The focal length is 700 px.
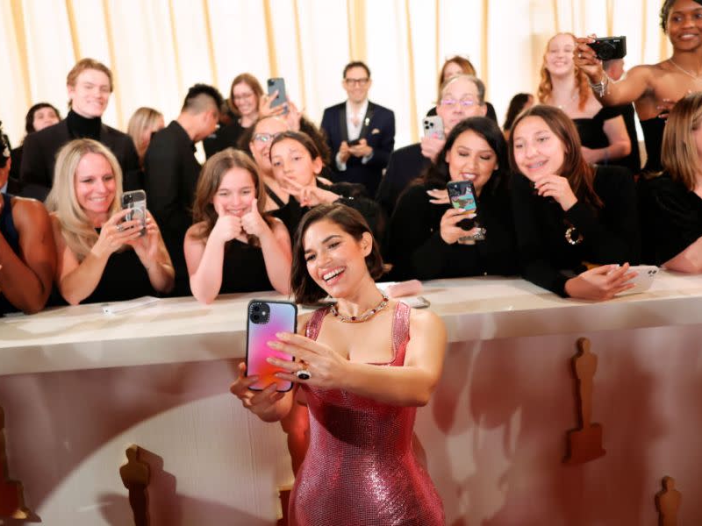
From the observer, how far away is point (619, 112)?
10.9 ft

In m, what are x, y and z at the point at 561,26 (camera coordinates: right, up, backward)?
(1.74, 1.96, -5.84)

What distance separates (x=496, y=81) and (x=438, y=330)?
4913 millimetres

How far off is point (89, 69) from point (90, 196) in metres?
1.18

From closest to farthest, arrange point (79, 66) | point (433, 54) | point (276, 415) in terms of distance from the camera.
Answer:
point (276, 415) → point (79, 66) → point (433, 54)

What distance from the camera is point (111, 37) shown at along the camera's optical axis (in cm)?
539

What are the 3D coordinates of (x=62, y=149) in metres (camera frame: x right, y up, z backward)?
(-0.99, 0.39, -2.38)

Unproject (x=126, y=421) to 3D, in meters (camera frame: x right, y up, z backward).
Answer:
(-0.66, -0.47, -2.04)

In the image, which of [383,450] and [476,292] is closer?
[383,450]

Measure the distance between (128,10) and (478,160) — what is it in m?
4.04

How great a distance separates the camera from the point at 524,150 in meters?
2.22

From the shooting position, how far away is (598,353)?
2096 mm

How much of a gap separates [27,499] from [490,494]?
4.56 ft

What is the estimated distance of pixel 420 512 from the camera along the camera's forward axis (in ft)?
5.01

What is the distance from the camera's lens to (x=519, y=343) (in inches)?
81.1

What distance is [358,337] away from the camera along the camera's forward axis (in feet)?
5.05

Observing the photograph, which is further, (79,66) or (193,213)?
(79,66)

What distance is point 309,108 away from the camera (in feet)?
19.0

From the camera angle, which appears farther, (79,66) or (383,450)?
(79,66)

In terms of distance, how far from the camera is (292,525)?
162 centimetres

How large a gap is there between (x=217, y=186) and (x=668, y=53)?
495 centimetres

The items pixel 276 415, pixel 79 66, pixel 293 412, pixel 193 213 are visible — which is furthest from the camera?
pixel 79 66

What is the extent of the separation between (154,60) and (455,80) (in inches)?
131
